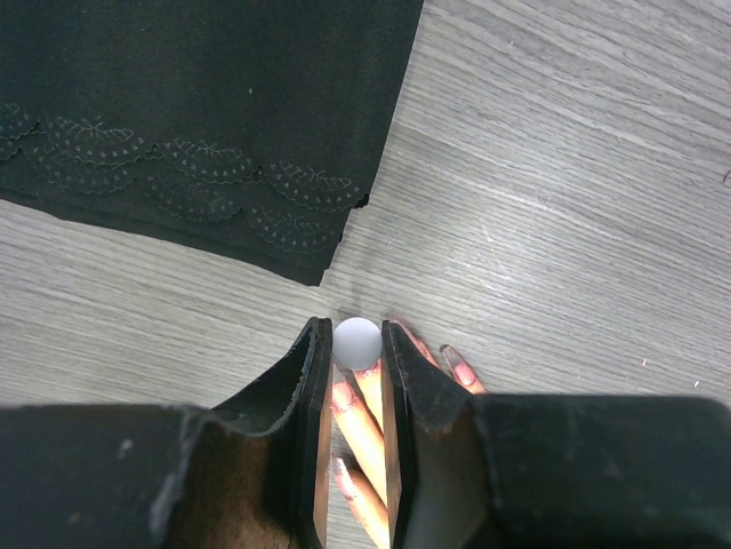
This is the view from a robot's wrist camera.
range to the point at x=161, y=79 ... 14.6 cm
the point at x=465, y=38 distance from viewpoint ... 15.6 cm
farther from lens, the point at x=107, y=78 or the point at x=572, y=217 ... the point at x=572, y=217
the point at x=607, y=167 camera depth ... 17.7 cm
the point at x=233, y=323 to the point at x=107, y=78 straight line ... 10.2 cm
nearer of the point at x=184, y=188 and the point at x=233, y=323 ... the point at x=184, y=188
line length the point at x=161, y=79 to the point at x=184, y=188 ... 3.6 cm
